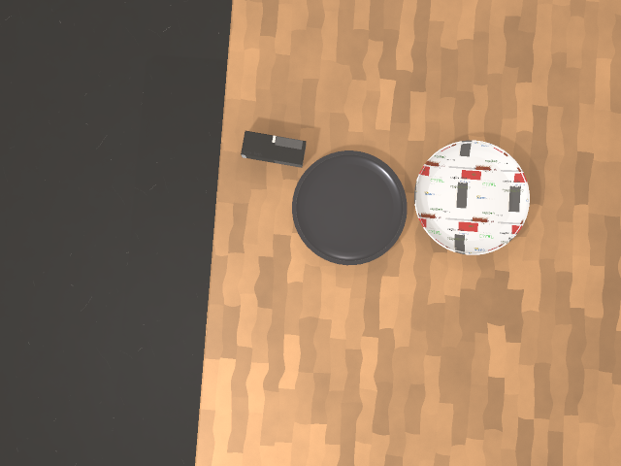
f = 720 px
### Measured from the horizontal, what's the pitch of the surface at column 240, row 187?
0 degrees

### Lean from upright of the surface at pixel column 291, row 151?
90 degrees

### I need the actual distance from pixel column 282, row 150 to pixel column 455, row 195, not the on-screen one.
20.7 centimetres

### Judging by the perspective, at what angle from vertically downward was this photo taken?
4 degrees

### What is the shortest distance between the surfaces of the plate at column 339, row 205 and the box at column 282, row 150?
0.6 centimetres

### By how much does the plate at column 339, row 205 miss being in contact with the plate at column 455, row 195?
0.9 centimetres

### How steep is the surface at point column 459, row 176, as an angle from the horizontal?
0 degrees

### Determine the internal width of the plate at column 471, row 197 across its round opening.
13.0 centimetres

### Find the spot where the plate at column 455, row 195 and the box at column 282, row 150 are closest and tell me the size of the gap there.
13.2 centimetres

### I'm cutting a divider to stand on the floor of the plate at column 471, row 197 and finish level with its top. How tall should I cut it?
1.0 centimetres

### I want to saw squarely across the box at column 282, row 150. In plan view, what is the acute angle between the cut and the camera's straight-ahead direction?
10 degrees

